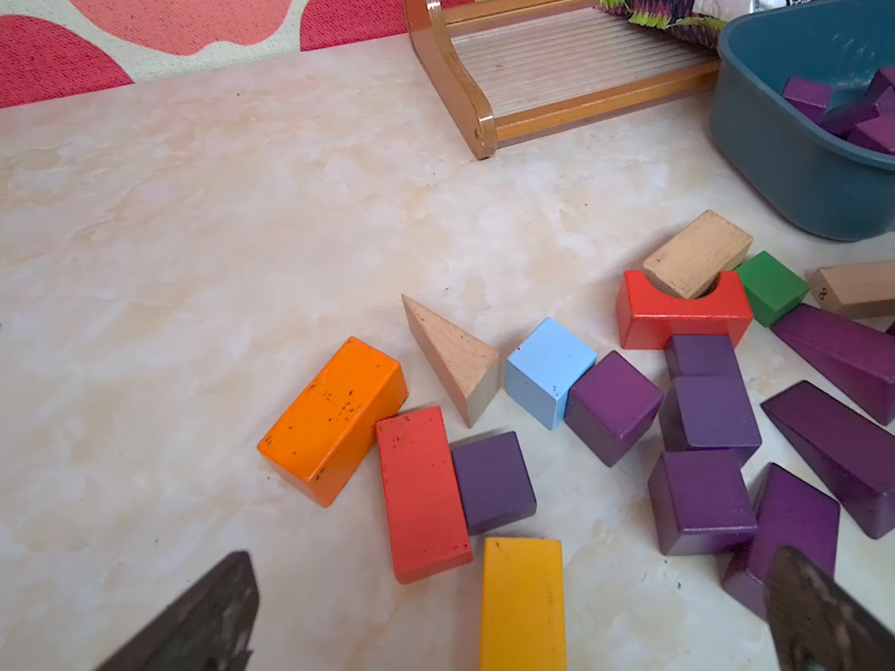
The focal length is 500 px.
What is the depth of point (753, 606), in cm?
18.4
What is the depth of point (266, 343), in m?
0.266
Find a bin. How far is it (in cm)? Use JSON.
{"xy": [882, 188], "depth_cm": 26.1}
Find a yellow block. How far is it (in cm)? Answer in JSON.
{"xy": [522, 639], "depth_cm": 17.1}
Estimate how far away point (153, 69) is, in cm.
46.1
